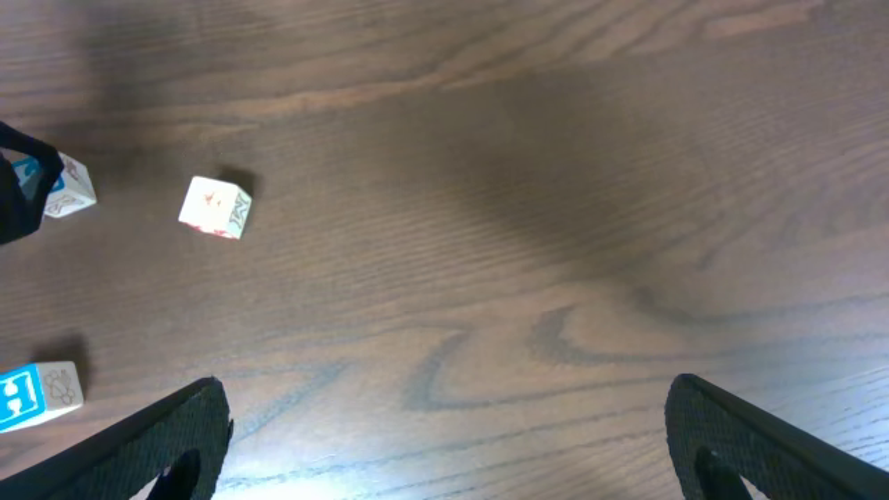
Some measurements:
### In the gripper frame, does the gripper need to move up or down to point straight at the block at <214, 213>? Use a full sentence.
In the gripper frame, pointing straight at the block at <214, 213> requires the gripper to move down.

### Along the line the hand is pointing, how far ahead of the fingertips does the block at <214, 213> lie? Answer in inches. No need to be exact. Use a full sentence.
Only counting the approach direction, the block at <214, 213> is forward of the fingertip plane by 8 inches.

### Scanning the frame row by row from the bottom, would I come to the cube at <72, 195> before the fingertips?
No.

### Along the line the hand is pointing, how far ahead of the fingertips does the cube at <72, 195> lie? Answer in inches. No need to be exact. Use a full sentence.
Only counting the approach direction, the cube at <72, 195> is forward of the fingertip plane by 8 inches.

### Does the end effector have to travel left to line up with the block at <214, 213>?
yes

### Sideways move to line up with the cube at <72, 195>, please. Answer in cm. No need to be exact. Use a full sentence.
To line the gripper up with the cube at <72, 195>, it needs to move 24 centimetres left.

